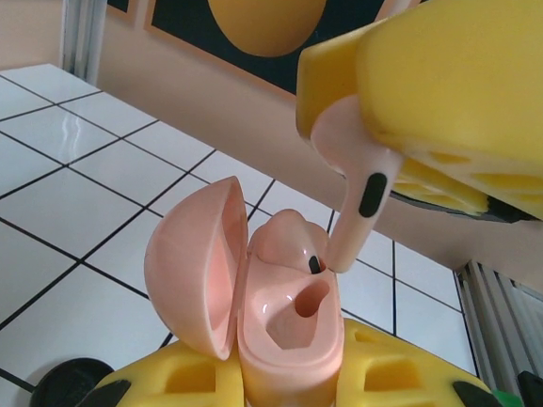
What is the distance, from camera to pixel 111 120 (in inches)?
20.46

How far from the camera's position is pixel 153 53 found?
0.599 m

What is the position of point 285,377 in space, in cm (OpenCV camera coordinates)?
(0.2, 3.0, 6.3)

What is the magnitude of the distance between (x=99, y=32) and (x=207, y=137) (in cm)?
23.8

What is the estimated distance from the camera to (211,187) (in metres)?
0.086

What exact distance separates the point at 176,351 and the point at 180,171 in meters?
0.430

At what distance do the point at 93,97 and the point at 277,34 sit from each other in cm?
28.5

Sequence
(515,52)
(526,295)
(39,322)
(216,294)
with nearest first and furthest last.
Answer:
(515,52) < (216,294) < (39,322) < (526,295)

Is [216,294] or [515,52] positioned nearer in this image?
[515,52]

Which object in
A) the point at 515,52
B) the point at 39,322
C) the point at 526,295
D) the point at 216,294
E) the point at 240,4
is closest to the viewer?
the point at 515,52

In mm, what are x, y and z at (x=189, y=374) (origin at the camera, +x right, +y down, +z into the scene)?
(-15, 32, 69)

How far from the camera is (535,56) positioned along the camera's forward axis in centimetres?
4.6

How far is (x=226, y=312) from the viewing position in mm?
72

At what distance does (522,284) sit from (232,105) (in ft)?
1.825

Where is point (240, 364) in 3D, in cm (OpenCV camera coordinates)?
(-0.6, 2.9, 6.7)

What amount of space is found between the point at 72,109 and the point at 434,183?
0.537 m

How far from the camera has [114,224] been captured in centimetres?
36.8

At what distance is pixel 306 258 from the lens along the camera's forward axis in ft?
0.272

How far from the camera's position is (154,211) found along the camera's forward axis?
406 millimetres

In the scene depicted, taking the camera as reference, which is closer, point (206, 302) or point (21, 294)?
point (206, 302)

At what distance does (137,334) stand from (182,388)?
0.793ft

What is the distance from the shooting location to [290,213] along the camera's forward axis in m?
0.089

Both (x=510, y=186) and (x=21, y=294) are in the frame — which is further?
(x=21, y=294)
